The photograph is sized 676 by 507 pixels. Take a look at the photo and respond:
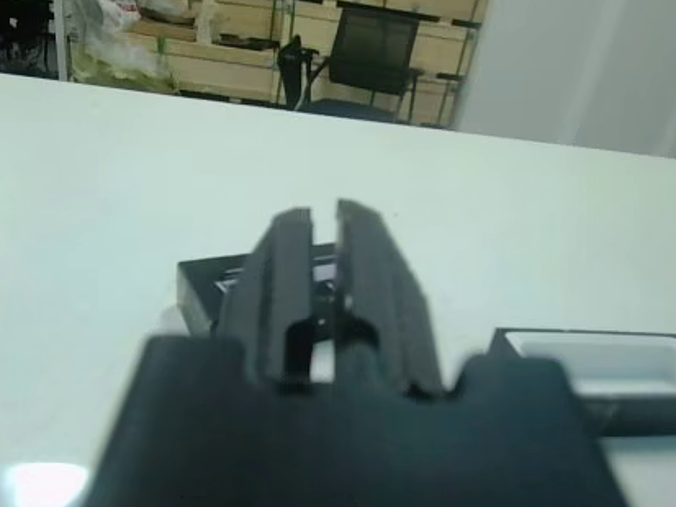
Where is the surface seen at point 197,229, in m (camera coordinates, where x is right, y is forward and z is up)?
(-0.093, 0.317, 0.016)

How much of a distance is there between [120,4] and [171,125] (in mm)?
2396

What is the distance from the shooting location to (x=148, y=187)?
1.196 feet

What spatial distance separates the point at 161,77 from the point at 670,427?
2.485 meters

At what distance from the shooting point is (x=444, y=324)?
10.44 inches

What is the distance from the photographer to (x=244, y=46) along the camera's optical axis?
8.342ft

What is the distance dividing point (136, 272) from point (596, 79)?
9.402 feet

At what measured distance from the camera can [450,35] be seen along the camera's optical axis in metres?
2.594

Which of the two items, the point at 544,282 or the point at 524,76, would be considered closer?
the point at 544,282

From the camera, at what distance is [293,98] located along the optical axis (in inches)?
87.17

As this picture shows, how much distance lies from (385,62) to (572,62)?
99.6 centimetres

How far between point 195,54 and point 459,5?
4.531ft

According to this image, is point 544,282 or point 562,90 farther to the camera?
point 562,90

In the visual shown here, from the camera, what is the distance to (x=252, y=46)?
254.9cm

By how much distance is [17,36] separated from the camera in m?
2.913

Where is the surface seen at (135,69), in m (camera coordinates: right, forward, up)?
(-0.949, 2.238, 0.861)

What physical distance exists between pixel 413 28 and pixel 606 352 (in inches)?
93.50

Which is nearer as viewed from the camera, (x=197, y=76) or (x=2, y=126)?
(x=2, y=126)

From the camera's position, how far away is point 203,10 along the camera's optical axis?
2.503m

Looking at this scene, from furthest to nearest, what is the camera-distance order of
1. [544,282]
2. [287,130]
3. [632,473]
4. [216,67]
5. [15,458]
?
[216,67]
[287,130]
[544,282]
[632,473]
[15,458]

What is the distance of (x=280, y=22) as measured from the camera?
2.536 metres

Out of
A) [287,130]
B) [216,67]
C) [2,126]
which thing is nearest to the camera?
[2,126]

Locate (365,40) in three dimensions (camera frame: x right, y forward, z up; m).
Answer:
(0.131, 2.303, 1.015)
